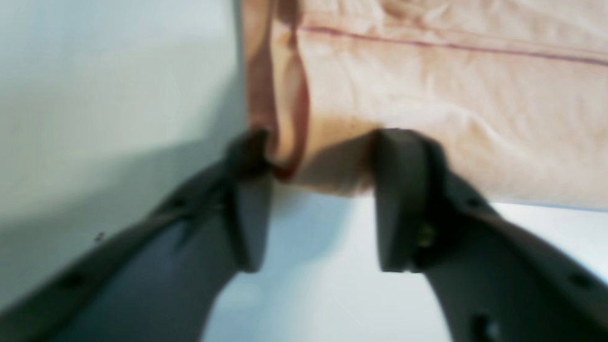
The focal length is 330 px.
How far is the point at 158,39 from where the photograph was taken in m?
0.12

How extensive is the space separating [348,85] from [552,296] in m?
0.09

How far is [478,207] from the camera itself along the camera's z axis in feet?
0.25

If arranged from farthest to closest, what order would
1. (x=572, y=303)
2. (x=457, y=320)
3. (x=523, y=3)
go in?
1. (x=523, y=3)
2. (x=457, y=320)
3. (x=572, y=303)

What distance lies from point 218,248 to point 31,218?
0.07 meters

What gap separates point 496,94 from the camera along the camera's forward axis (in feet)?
0.46

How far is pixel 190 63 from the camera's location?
121 millimetres

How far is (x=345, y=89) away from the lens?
11.3 cm

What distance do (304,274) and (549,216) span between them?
0.372 ft

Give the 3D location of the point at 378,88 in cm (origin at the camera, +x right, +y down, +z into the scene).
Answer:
(2.8, -3.1, 12.2)

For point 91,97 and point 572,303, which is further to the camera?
point 91,97

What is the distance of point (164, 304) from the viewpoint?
0.07 meters

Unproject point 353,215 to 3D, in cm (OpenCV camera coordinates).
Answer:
(1.9, 1.7, 12.4)

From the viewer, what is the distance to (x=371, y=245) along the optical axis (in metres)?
0.12

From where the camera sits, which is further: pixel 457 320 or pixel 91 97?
pixel 91 97

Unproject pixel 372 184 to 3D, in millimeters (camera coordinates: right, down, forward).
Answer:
(25, 5, 119)

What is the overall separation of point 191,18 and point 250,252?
8.6 cm

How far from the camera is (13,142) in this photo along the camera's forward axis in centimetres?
11.2

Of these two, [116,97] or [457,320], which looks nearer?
[457,320]

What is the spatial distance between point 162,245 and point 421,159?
0.06 metres

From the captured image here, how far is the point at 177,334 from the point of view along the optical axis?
7.5cm

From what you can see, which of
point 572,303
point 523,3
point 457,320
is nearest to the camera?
point 572,303

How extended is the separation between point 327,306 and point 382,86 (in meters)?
0.08
